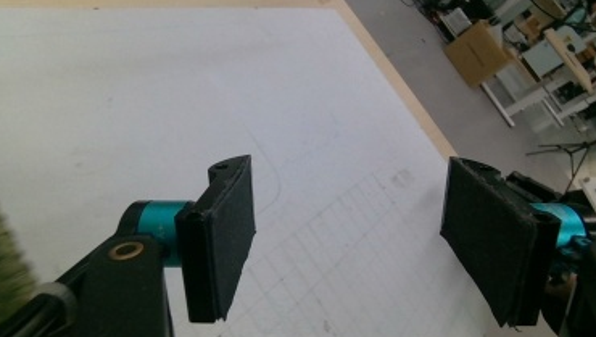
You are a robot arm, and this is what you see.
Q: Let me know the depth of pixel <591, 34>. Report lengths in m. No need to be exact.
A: 3.8 meters
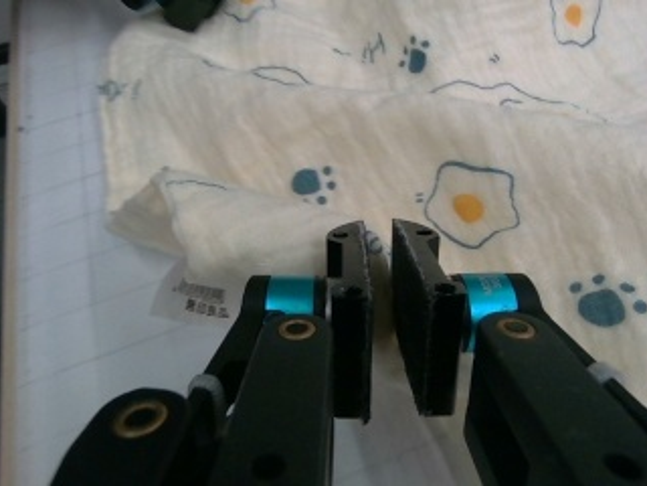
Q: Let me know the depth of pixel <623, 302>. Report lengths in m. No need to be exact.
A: 0.1 meters
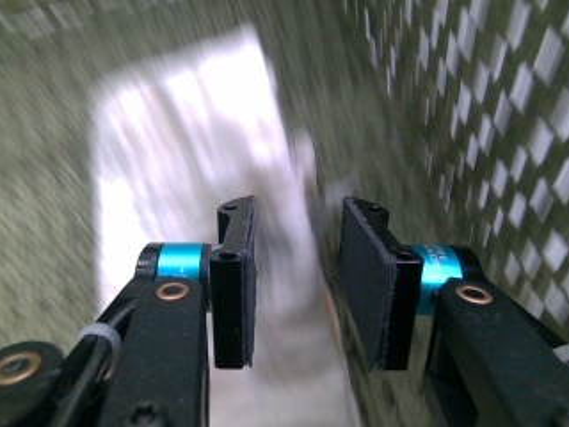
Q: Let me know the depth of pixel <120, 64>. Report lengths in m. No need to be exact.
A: 0.2 meters
